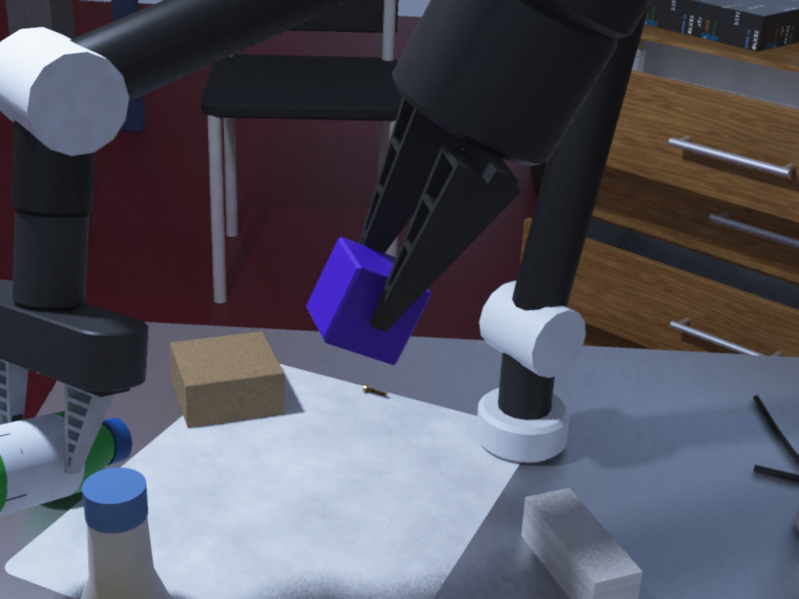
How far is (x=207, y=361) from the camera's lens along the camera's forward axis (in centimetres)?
104.3

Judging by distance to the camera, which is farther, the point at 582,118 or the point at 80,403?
the point at 582,118

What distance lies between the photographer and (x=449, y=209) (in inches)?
16.18

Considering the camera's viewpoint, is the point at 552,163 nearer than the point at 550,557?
No

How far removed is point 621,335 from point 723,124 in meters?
0.440

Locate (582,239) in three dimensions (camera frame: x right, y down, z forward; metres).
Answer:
(0.148, -0.049, 0.939)

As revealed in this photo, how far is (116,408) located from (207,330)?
168 mm

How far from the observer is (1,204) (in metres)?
3.063

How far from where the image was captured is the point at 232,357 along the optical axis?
105.2 centimetres

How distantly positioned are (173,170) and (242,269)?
72.1 cm

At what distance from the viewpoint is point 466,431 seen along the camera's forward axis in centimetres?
103.6

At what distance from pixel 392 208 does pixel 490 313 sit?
51.6 cm

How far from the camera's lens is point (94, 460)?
73.4 centimetres

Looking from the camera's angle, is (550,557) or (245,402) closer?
(550,557)

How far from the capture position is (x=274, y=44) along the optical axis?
15.493ft

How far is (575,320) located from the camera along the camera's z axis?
0.957 meters

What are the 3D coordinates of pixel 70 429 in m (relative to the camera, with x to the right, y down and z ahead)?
(-0.200, 0.079, 0.705)
